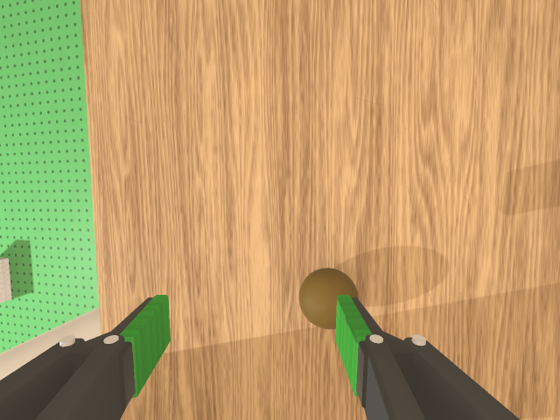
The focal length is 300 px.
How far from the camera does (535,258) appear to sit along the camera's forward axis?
19.2cm

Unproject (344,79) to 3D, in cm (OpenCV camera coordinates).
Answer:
(4.5, -9.1, 21.2)

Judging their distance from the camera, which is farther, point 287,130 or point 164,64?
point 164,64

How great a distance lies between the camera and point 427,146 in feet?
0.663

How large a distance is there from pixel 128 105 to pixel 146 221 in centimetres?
9.9

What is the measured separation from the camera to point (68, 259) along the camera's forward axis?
1146mm

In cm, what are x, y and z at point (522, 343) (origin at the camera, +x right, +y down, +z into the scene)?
(15.7, 8.6, 19.7)

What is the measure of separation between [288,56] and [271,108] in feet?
0.126

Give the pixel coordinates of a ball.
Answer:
(324,296)

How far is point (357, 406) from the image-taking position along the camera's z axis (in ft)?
0.746

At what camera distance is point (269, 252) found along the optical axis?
0.235 m

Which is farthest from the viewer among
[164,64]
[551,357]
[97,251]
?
[97,251]

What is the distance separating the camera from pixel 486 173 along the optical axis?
0.195 m

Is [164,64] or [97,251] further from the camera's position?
[97,251]

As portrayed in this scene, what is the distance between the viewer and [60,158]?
3.669 ft

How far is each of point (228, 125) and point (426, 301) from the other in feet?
0.628

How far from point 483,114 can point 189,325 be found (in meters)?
0.266

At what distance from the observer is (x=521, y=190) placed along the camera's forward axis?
19.1 cm
